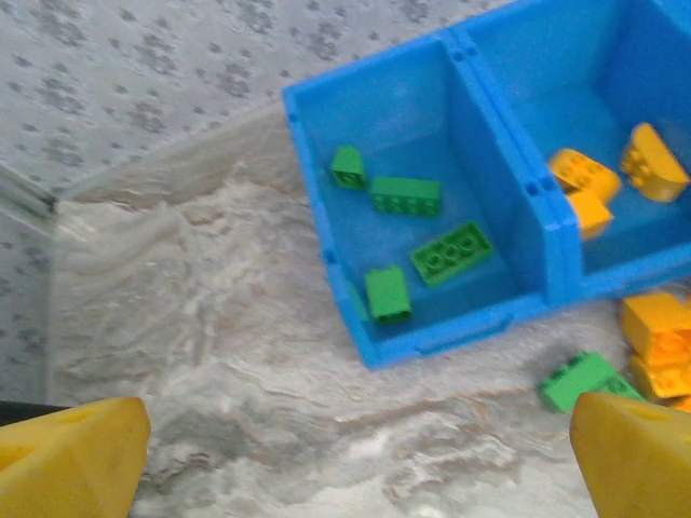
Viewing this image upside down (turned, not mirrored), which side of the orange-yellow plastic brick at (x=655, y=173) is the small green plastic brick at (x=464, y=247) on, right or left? right
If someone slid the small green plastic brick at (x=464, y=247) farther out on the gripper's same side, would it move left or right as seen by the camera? right
